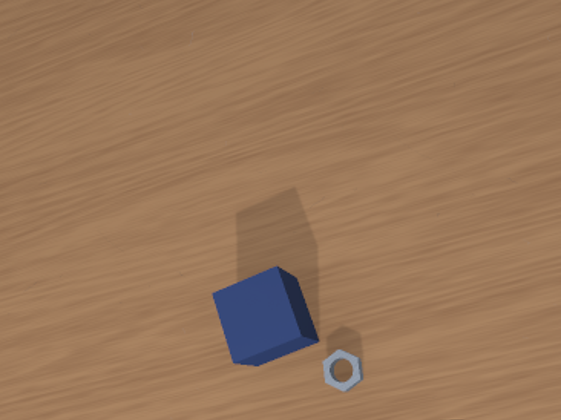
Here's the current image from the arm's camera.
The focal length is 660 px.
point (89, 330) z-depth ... 42.1 cm
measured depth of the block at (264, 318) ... 34.8 cm
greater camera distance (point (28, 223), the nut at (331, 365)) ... point (28, 223)
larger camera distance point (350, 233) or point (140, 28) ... point (140, 28)
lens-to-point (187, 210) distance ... 42.2 cm
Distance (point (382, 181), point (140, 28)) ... 21.4 cm
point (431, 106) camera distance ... 39.2 cm
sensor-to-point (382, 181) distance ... 38.9 cm
